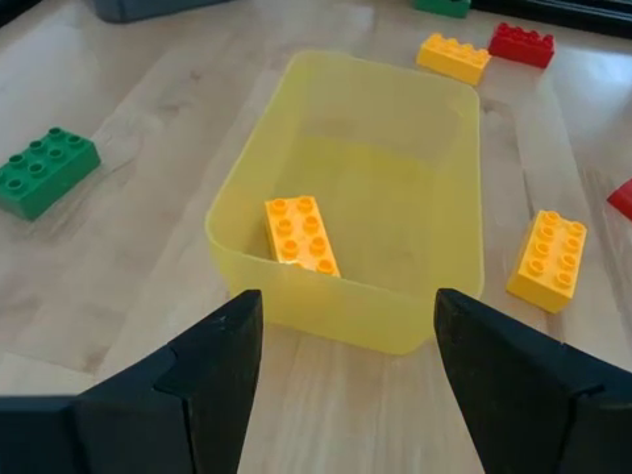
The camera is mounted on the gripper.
how far away is the spot at (479, 24) from the camera in this shot
No need to be exact.
Answer: 500 millimetres
Can you tell me whether the spot at (449, 150) or the spot at (490, 425) is closer to the camera?
Answer: the spot at (490, 425)
The spot at (296, 174) further away than the spot at (398, 386)?
Answer: yes
Range to the spot at (610, 282)? No need to be exact.
Answer: 273 millimetres
does the spot at (483, 129) exceed 800 millimetres in distance from the camera
Answer: no
how far the spot at (479, 24) from the spot at (449, 150)
No need to be exact.
Answer: 286 millimetres
Tell me how far it is between the spot at (296, 174) and the spot at (610, 282). No need to be exact.
Answer: 217 millimetres
How far is the spot at (490, 425) located from the spot at (398, 386)? No need to be exact.
Answer: 143 millimetres
